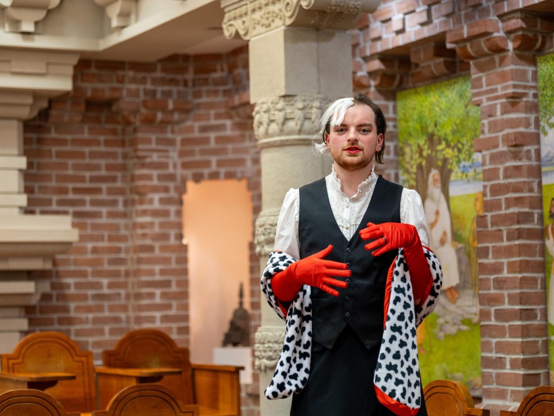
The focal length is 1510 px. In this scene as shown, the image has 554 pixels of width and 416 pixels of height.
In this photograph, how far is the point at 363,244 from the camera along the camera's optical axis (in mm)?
4363

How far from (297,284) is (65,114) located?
764cm

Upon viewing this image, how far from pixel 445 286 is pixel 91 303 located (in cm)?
352

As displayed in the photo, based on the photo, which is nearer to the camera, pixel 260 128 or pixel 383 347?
pixel 383 347

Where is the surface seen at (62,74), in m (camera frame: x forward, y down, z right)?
(10.69, -0.94, -1.52)

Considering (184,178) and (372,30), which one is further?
(184,178)

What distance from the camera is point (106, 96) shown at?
11787mm

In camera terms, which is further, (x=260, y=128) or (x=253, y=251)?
(x=253, y=251)

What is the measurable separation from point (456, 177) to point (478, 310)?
90 centimetres

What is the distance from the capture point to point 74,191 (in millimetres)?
11879

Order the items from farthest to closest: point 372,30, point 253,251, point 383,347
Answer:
point 253,251 → point 372,30 → point 383,347

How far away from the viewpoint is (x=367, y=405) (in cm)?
429

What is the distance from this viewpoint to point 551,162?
8.30 metres

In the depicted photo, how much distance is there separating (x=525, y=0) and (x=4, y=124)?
444cm

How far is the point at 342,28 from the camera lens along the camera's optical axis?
25.6 feet

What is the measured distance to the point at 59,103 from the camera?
459 inches

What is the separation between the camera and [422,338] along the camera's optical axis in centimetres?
969

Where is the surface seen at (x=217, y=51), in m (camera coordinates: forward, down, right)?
(12.05, -1.25, -0.47)

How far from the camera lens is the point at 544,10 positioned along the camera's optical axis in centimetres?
809

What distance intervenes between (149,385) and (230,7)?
2.40 metres

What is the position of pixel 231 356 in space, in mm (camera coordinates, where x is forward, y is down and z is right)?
(12197, 1197, -369)

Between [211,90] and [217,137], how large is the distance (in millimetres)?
382

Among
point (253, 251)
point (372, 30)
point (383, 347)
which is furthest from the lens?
point (253, 251)
